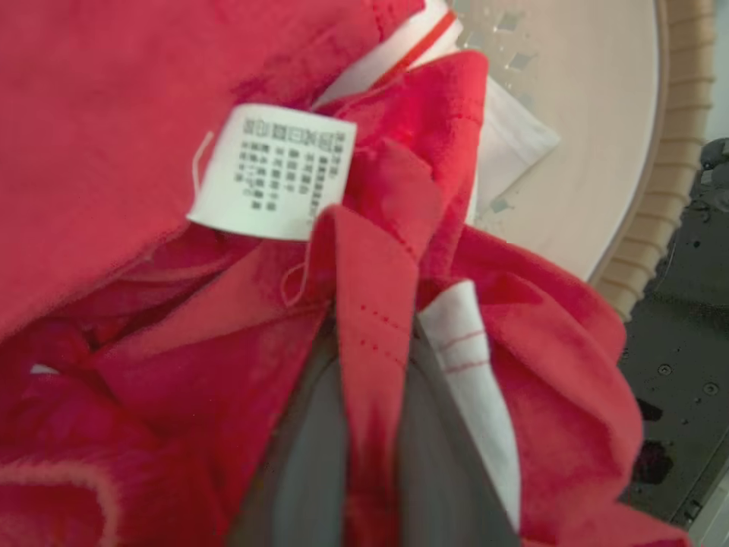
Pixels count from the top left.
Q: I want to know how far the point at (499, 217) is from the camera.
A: Roughly 13.3 centimetres from the viewpoint.
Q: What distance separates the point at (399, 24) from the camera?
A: The point at (399, 24) sits about 10.6 centimetres away.
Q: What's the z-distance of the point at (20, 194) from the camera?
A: Roughly 7.1 centimetres from the viewpoint.
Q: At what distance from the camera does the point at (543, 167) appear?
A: About 12.4 centimetres.
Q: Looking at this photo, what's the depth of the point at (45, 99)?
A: I'd say 7.0 centimetres.
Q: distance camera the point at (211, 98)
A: Somewhere near 8.2 centimetres.
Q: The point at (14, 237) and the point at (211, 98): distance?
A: About 5.0 centimetres, straight-line.
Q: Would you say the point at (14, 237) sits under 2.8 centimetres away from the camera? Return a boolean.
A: False
